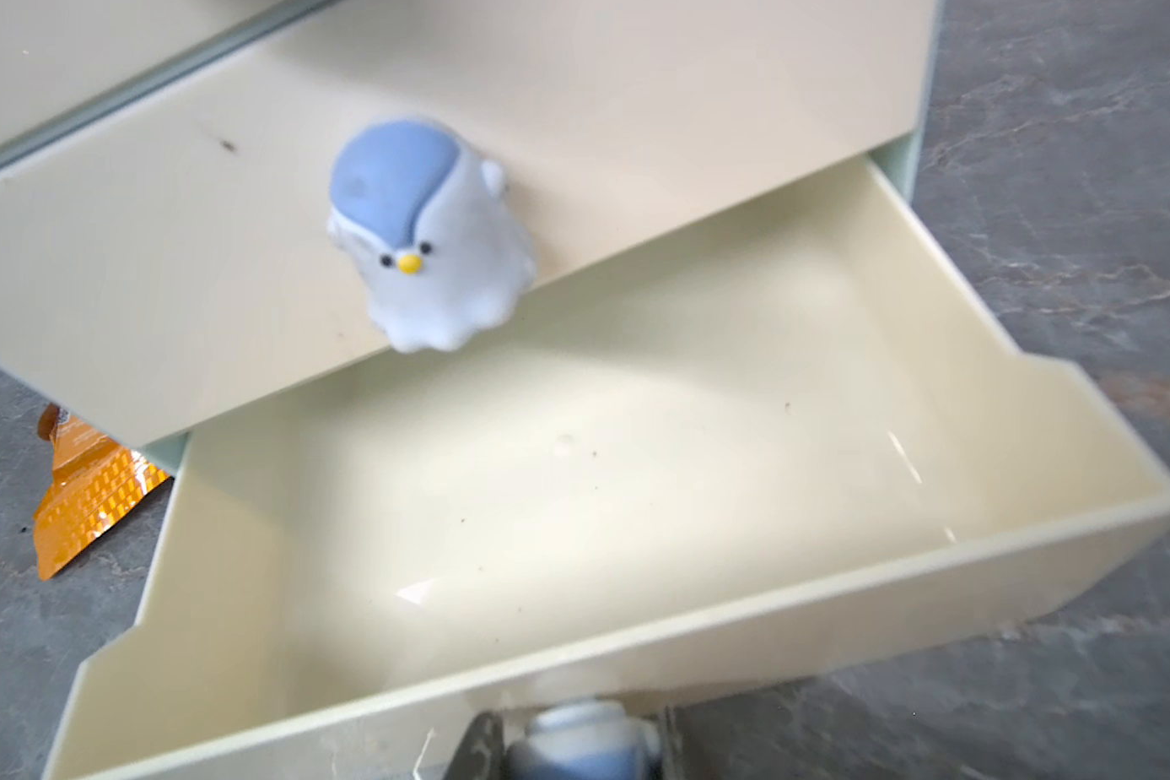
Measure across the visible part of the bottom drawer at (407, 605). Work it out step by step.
Real size ≈ 17.1 cm
Edges: (53, 749), (1026, 354)
Size in the image = √((1026 - 53)² + (749 - 354)²) = 1050 px
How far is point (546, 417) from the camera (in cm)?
15.9
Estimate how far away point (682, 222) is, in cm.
10.8
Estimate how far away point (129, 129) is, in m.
0.080
